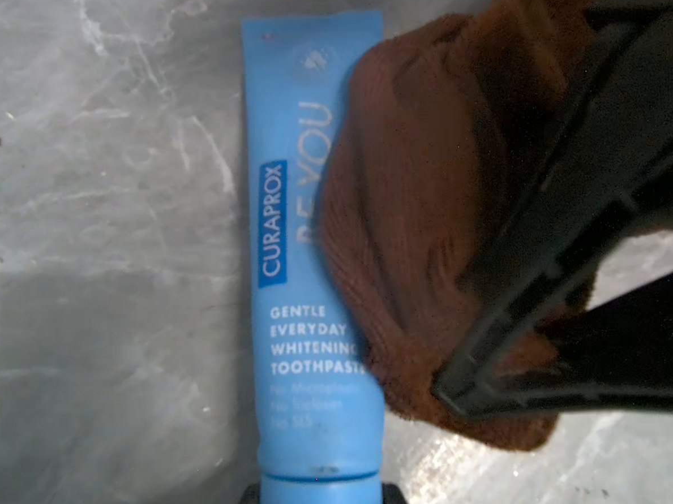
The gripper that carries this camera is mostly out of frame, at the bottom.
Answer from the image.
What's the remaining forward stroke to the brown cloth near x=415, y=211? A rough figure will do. Approx. 2 centimeters.
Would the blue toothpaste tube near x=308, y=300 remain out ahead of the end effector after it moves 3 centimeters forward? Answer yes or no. No.
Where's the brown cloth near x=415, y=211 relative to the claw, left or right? Right.
